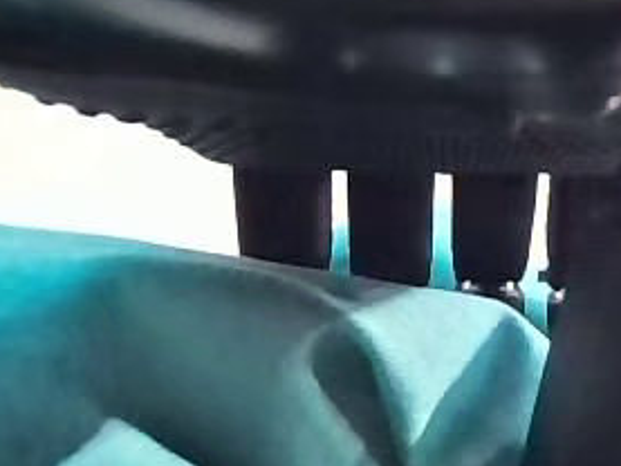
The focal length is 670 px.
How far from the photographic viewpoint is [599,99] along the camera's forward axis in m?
0.06

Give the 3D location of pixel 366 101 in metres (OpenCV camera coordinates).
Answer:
(0.005, -0.012, 0.062)

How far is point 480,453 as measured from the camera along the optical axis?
78 mm

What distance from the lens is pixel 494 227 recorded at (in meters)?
0.12

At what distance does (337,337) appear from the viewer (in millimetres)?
78

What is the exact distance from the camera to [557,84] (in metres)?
0.06

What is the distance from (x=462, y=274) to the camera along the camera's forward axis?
4.75 inches

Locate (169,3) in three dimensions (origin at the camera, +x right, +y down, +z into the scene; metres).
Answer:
(-0.010, -0.018, 0.058)

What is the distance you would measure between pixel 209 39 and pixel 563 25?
0.095ft

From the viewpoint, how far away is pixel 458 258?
0.391 feet

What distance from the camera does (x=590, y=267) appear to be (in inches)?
2.32

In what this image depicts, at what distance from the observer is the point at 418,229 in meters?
0.11

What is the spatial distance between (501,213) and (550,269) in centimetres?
1.4

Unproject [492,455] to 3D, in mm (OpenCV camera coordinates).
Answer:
(22, 28, 78)
